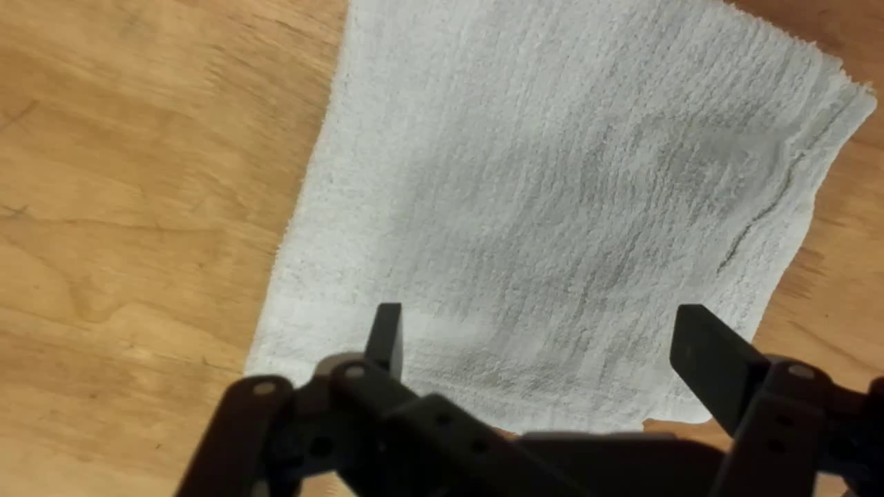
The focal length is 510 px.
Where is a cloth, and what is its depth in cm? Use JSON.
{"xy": [525, 201], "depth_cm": 22.6}
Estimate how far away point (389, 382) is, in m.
0.11
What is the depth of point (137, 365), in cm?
24.9
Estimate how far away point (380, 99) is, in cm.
20.4
